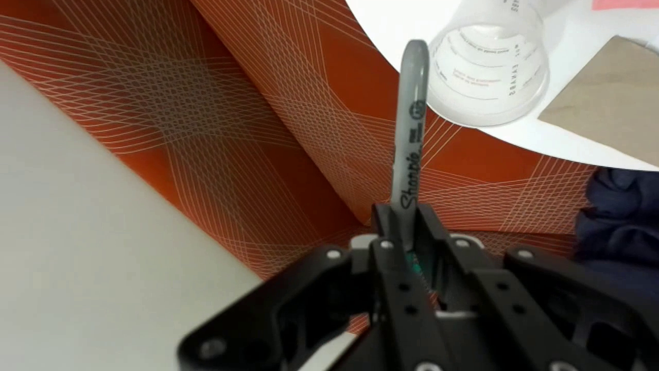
<question>From the camera's point of view, is point <272, 125> or point <67, 91> farther away? Return JSON.</question>
<answer>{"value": "point <272, 125>"}</answer>
<question>Measure the straight-line distance from point <511, 224> to point <67, 91>. (Unit: mm) Return JSON.</question>
<answer>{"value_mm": 1073}</answer>
<question>Under 2000 millimeters from the camera, point <511, 224>? Return JSON.</question>
<answer>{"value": true}</answer>
<question>Which one is less deep in the scene, point <337, 50> or point <605, 51>? Return JSON.</question>
<answer>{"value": "point <605, 51>"}</answer>
